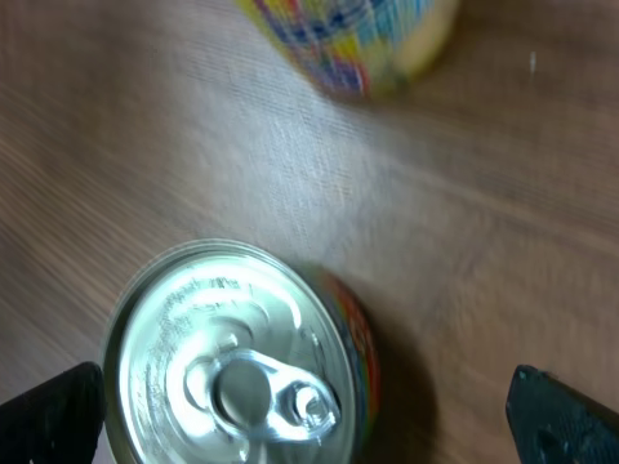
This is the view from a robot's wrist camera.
(1) Is pixel (84, 166) farther from the camera than pixel (337, 160)? Yes or no?
Solution: Yes.
(2) am i right that pixel (468, 186) is further from camera than pixel (610, 428)
Yes or no?
Solution: Yes.
(3) Could you tell me how far apart pixel (337, 160) and pixel (468, 186) really are?
Solution: 4.1 cm.
